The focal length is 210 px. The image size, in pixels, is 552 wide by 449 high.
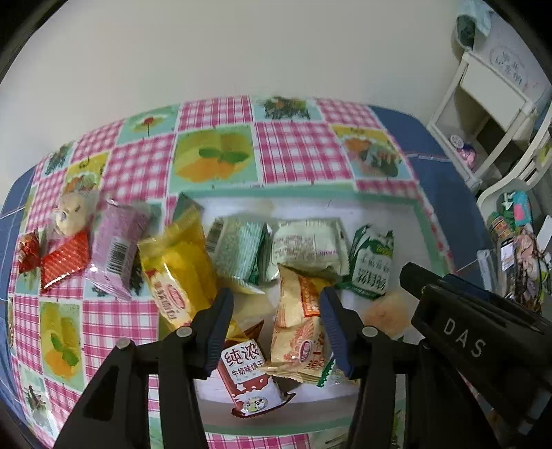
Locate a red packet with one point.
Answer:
(63,257)

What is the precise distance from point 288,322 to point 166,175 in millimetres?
230

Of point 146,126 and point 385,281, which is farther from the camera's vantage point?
point 146,126

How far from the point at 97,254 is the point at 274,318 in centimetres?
19.0

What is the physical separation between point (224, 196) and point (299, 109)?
0.226m

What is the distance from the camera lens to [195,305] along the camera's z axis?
0.134m

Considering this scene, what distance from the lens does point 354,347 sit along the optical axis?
7.0 centimetres

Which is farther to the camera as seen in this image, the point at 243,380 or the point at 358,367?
the point at 243,380

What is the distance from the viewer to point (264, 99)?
324 mm

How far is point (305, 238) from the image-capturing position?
0.202 metres

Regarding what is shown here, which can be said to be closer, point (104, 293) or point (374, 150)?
point (104, 293)

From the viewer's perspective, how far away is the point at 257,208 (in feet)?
0.755

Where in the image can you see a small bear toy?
(69, 214)

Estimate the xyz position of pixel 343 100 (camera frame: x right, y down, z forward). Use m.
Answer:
(0.143, -0.286, 0.361)

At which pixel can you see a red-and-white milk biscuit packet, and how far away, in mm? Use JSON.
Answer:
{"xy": [246, 376], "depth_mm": 140}

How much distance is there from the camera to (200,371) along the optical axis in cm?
6.2

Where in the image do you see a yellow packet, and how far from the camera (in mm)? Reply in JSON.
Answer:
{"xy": [179, 273], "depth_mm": 135}

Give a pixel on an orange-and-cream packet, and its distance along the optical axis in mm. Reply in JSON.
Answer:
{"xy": [296, 325], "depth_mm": 148}

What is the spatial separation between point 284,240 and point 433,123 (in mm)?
574

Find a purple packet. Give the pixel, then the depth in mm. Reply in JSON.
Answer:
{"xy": [114, 249], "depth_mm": 168}

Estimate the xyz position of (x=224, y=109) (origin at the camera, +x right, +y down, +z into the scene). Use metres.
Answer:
(-0.085, -0.214, 0.302)

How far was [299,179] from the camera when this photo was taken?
259 millimetres

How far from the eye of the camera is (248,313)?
0.185 metres
